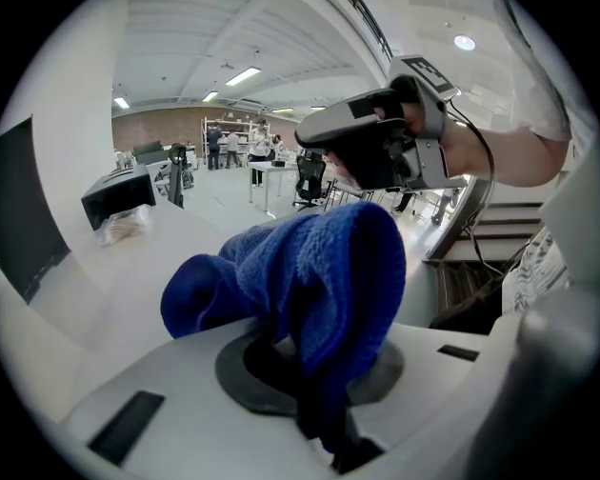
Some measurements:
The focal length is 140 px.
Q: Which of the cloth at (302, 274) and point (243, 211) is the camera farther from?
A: Point (243, 211), I'd say.
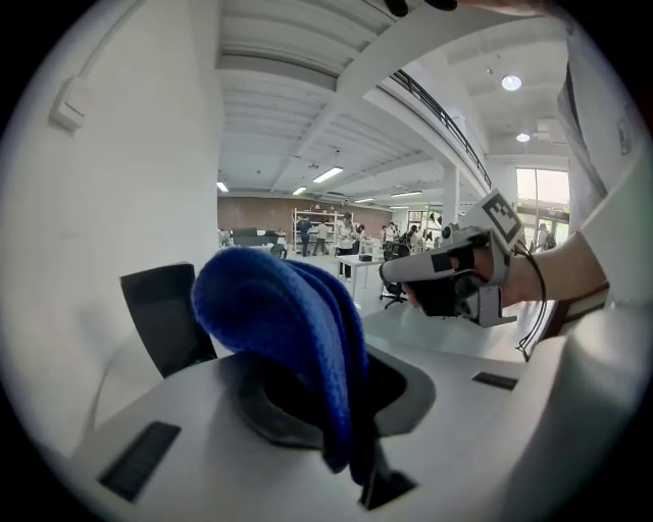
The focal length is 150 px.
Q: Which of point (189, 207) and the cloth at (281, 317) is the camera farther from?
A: Point (189, 207), I'd say.
